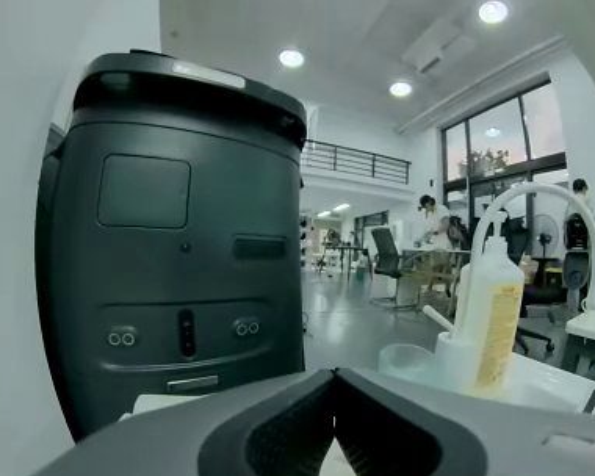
**Is the surface at (x=497, y=179) or the surface at (x=265, y=194) the nearer one?**
the surface at (x=265, y=194)

**Which is closer to the camera if you compare the surface at (x=400, y=155) and the surface at (x=143, y=279)?**
the surface at (x=143, y=279)

**What's the camera's distance to the surface at (x=353, y=140) in metres? Round it.**
5.9 m

**how far away is the surface at (x=376, y=107) from the camera in this shot
(in metres) Round it.**
5.6 m

**distance from camera to the surface at (x=411, y=196) in metres? Round it.**
6.1 m

**From the surface at (x=400, y=155), how far is the surface at (x=265, y=194) in metres? Round it.**
6.8 m

